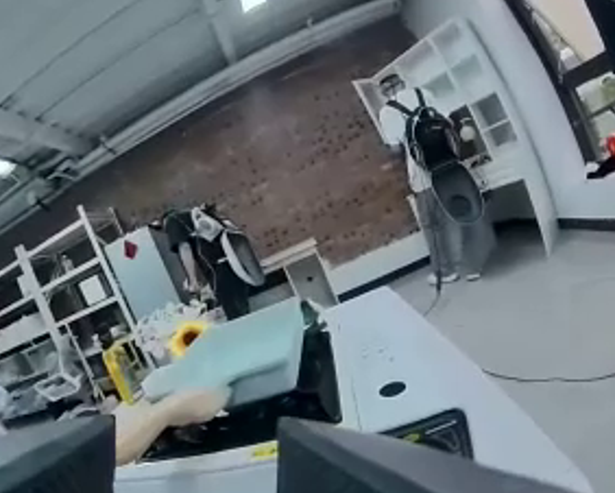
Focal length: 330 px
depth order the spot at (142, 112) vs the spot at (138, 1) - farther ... the spot at (142, 112)
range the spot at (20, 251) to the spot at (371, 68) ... 4.32 m
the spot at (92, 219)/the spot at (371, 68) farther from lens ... the spot at (371, 68)
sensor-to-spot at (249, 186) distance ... 3.45 m
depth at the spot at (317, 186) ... 3.50 m
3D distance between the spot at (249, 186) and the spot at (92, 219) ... 1.73 m
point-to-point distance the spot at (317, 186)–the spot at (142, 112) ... 2.24 m
